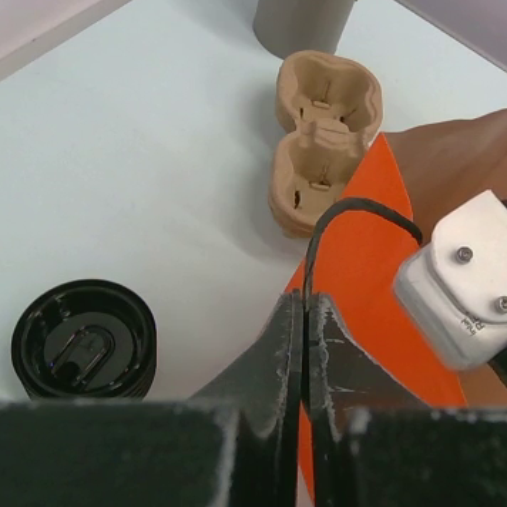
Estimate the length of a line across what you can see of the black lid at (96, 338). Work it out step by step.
Physical size ~ 8.9 cm
Endpoints: (13, 338), (155, 338)
Size in pixels = 155 - 13 = 142 px
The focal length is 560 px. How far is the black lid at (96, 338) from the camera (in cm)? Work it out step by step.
Depth = focal length * physical size / size in pixels = 560 * 8.9 / 142 = 35.1 cm
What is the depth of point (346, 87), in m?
0.59
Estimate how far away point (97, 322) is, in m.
0.39
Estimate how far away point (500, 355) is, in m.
0.17
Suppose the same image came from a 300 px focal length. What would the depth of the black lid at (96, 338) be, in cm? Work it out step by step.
Depth = focal length * physical size / size in pixels = 300 * 8.9 / 142 = 18.8 cm
